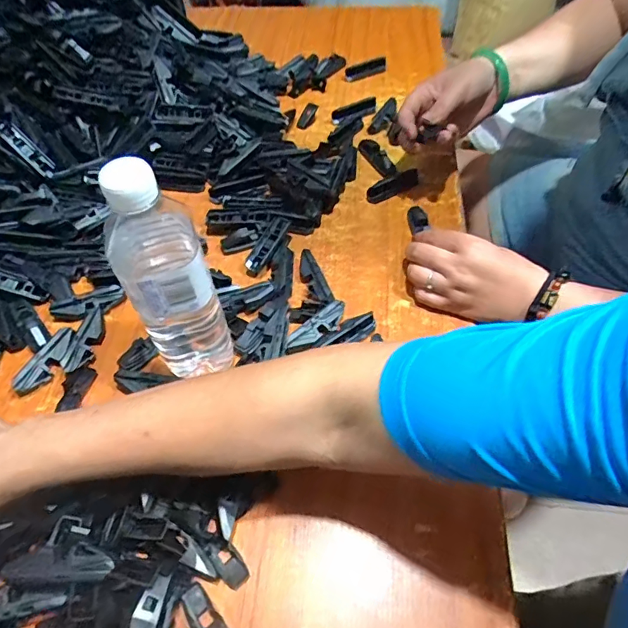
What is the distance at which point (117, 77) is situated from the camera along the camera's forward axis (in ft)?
2.073

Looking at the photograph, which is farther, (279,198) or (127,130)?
(127,130)

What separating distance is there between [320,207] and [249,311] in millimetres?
165

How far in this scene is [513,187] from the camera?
0.710m

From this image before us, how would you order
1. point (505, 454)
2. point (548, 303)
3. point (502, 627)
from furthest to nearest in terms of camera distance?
point (548, 303) → point (502, 627) → point (505, 454)

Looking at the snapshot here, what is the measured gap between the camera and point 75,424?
0.318m

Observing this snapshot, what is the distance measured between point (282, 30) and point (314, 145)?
1.443ft

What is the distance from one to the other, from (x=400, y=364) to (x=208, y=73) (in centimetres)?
60.2

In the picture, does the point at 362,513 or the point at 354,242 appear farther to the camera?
the point at 354,242

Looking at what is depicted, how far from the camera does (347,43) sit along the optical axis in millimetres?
901

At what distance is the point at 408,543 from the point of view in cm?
35.0

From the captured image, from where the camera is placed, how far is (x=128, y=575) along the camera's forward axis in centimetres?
32.1

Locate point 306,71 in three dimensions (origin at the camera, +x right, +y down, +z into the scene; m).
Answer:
(-0.013, -0.390, 0.755)

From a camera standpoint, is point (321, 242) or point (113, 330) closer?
point (113, 330)

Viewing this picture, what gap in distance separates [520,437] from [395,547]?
187 mm

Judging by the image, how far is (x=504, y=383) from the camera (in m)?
0.213

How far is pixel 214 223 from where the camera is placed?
55.0 cm

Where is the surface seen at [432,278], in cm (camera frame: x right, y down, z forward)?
(11.6, -3.4, 45.8)

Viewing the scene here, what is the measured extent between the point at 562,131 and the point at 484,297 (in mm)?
701

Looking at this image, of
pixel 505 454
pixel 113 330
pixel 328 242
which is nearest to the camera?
pixel 505 454

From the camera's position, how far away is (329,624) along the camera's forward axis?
0.320 m

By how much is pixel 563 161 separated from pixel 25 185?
2.534 feet

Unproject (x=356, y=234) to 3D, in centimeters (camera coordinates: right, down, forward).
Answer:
(5.0, -9.3, 55.0)
